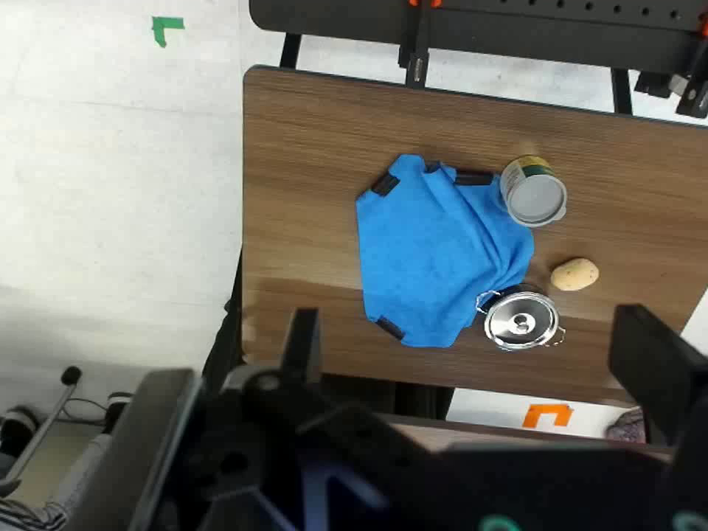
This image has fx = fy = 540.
For the spot at pixel (530, 211) and the spot at pixel (684, 363), whose distance to the camera is larger? Answer in a sentence. The spot at pixel (530, 211) is more distant.
Distance to the spot at pixel (534, 352) exceeds distance to the spot at pixel (243, 391) by how much (mm)? Answer in a sentence. It's 704 millimeters farther away.
I'm wondering how far the spot at pixel (547, 341) is from the spot at pixel (534, 352). (Unit: mm) Tell me briefly. Somewhere around 29 millimeters.
which is nearer, the spot at pixel (560, 260) or the spot at pixel (474, 507)
Answer in a sentence. The closer one is the spot at pixel (474, 507).
